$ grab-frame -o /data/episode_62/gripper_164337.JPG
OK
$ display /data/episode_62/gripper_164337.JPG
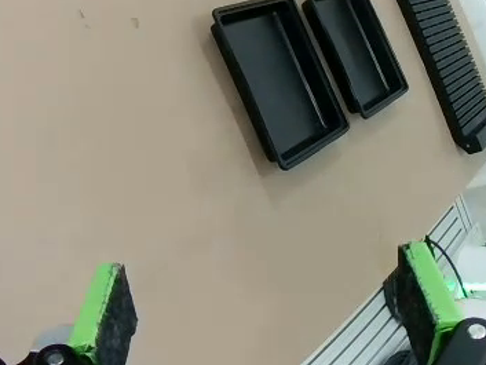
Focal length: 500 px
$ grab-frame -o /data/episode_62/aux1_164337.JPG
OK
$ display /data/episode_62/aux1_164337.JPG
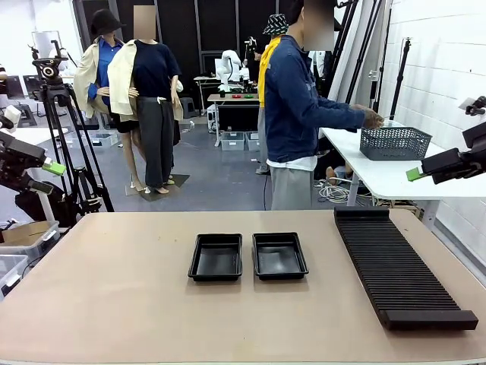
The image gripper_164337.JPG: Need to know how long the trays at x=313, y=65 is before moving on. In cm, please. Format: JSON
{"estimate_cm": 19.1}
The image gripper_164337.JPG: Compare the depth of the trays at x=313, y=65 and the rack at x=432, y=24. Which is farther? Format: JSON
{"estimate": "rack"}
